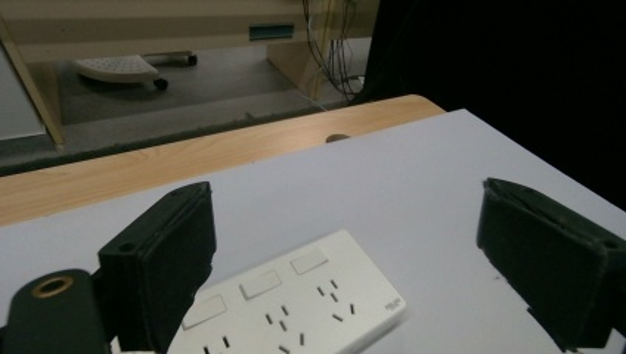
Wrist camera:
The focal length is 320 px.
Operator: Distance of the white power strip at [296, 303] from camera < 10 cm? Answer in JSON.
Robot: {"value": false}
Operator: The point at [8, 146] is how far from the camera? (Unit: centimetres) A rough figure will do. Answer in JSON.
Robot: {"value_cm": 119}
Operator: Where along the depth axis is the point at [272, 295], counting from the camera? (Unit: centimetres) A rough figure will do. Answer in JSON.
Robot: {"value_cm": 24}
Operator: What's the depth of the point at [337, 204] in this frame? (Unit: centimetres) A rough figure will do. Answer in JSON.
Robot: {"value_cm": 35}
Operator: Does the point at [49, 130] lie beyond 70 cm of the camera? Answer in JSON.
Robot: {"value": true}
